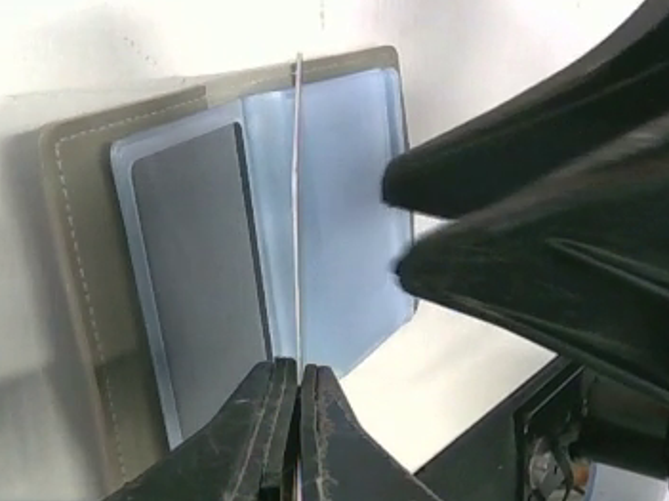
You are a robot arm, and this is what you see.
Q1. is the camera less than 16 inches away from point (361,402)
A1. yes

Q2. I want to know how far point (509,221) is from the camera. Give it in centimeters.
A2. Looks like 17.6 centimeters.

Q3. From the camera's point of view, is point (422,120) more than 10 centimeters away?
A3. yes

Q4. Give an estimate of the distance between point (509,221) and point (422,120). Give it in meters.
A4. Somewhere around 0.130 meters.

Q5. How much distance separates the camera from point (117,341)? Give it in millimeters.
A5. 177 millimeters.

